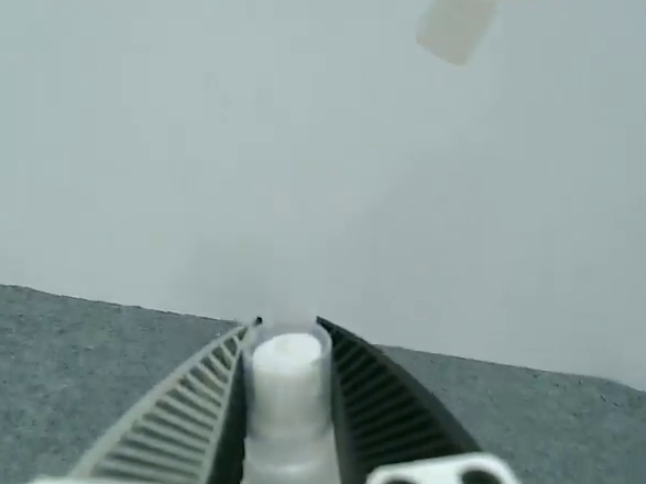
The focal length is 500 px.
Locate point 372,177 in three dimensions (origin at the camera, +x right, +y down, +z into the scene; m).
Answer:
(0.045, -0.059, 0.456)

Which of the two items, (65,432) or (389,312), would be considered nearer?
(65,432)

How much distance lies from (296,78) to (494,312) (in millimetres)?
334

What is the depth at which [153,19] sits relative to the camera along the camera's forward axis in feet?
1.238

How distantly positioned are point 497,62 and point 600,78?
9.0cm

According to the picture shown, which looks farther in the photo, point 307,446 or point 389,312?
point 389,312

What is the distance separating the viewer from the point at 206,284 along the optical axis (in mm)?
503

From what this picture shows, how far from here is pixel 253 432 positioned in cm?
11.6

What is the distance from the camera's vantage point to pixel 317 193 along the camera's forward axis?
1.512 feet

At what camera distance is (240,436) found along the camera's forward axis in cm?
10.0

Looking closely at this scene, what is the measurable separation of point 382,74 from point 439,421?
1.202 ft

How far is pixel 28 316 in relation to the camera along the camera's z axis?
0.427 metres

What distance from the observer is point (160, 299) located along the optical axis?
505mm

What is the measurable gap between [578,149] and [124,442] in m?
0.467

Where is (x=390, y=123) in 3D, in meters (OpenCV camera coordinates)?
(0.058, -0.102, 0.432)

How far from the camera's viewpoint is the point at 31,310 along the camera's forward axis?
1.422 feet

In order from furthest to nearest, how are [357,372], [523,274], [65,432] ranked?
[523,274] → [65,432] → [357,372]

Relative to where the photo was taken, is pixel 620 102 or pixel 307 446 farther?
pixel 620 102

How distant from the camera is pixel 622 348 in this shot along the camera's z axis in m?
0.586

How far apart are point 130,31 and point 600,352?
1.960ft

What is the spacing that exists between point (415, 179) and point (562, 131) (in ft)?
0.438

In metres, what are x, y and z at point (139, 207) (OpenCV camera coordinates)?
(-0.168, -0.032, 0.456)

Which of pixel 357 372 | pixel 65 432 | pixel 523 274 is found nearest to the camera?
pixel 357 372
